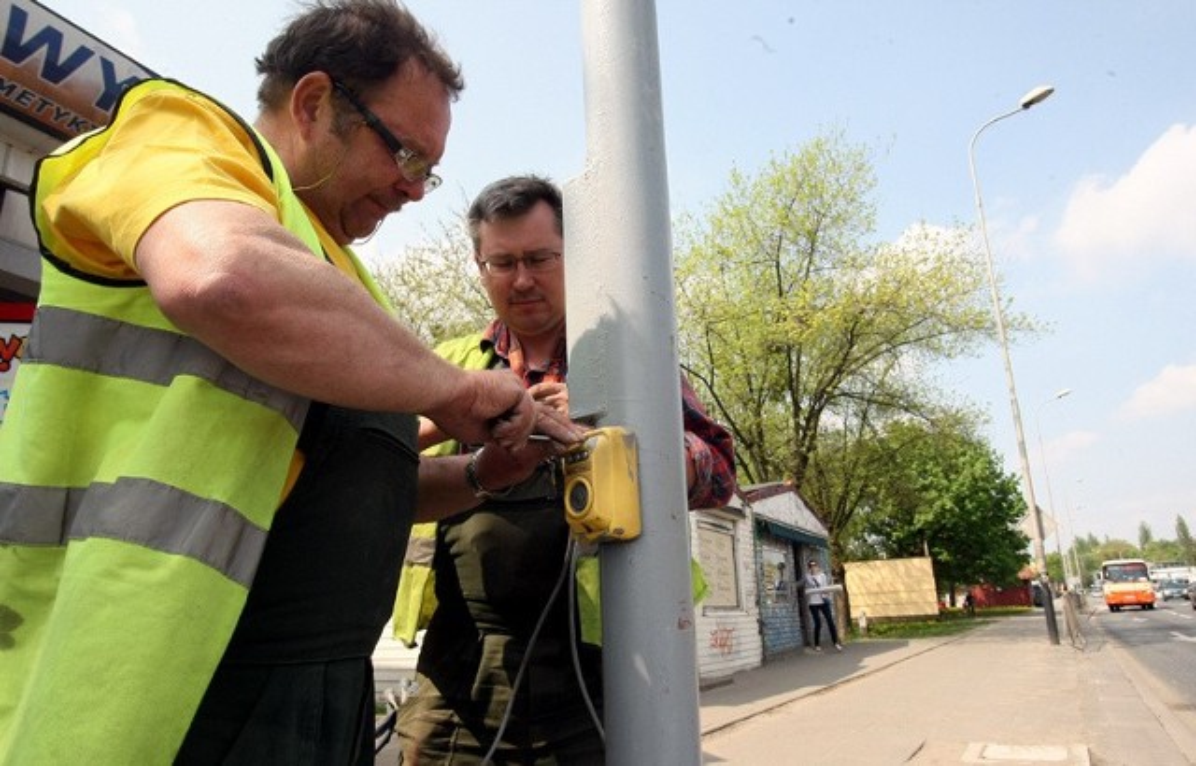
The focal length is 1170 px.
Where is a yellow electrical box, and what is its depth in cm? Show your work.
Location: (602, 486)
Opposite edges: (600, 540), (606, 426)
Span in pixels = sqrt((606 - 600)^2 + (540 - 426)^2) = 114 px
True span: about 15.0 cm
Distance = focal length * true span / span in pixels = 1170 * 15.0 / 114 = 153.9 cm
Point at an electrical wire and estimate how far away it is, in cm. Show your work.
Location: (574, 638)
Opposite edges: (570, 535), (602, 744)
Span in pixels = sqrt((602 - 570)^2 + (744 - 535)^2) = 211 px
True span: about 31.4 cm
Distance = focal length * true span / span in pixels = 1170 * 31.4 / 211 = 174.1 cm
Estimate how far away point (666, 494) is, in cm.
159.0
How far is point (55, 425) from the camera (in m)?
1.229
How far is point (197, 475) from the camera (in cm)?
120.0
